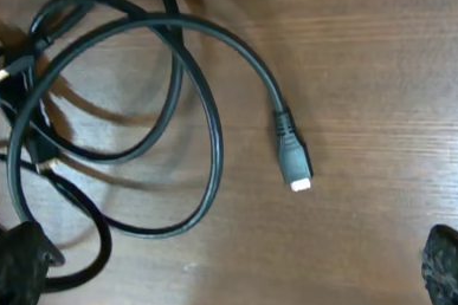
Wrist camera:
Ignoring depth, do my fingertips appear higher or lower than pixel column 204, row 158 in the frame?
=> In the frame, the fingertips appear lower than pixel column 204, row 158.
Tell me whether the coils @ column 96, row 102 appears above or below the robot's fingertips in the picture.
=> In the picture, the coils @ column 96, row 102 is above the robot's fingertips.
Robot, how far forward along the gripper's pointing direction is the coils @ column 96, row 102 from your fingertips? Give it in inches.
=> Looking down the gripper's axis, the fingertips are behind the coils @ column 96, row 102 by 5.0 inches.
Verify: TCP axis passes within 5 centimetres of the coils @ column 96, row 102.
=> No.
